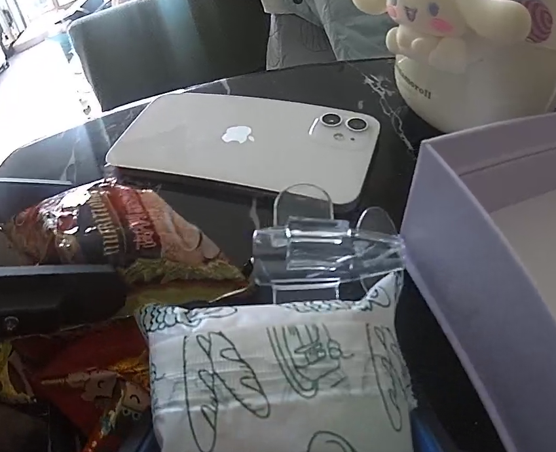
Can you tell how far the point at <463, 109> is from the camera?
Answer:
0.183 m
Can you tell how far the point at <300, 7> is from the camera?
Answer:
0.674 m
Can you tell how far the point at <277, 179> is from the camera?
Answer:
0.193 m
